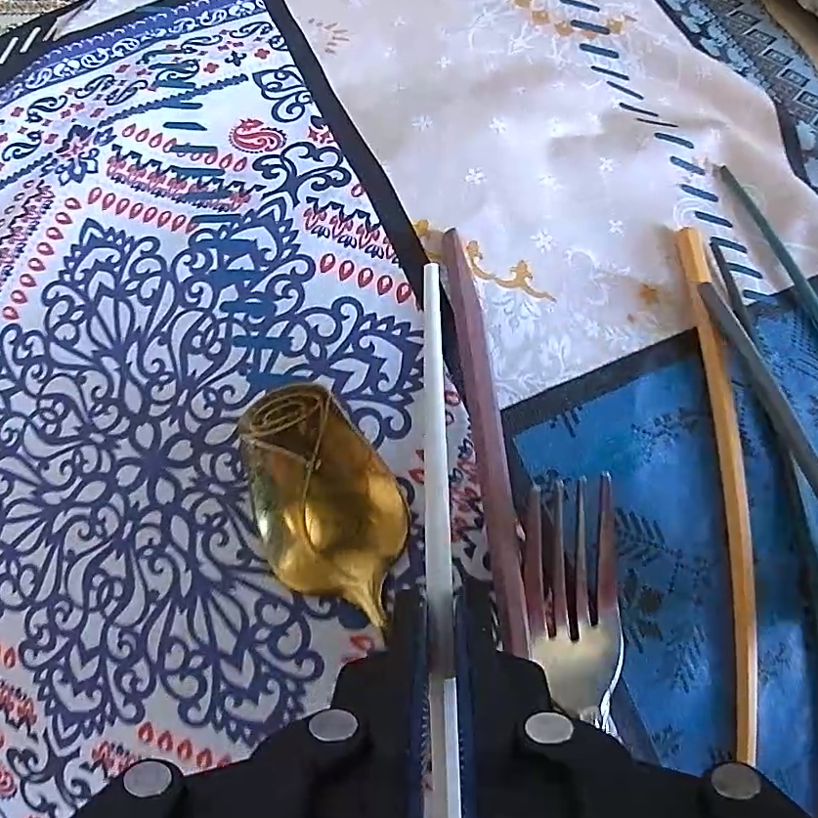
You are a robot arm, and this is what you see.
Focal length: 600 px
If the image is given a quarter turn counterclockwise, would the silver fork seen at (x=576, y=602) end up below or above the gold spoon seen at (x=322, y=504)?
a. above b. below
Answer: a
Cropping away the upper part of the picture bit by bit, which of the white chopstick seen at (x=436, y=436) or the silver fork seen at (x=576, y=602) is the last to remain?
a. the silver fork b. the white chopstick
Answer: a
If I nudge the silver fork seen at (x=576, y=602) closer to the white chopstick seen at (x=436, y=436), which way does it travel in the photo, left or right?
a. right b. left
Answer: b
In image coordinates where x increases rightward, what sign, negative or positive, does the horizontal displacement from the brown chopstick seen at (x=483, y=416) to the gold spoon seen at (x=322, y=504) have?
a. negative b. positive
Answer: a
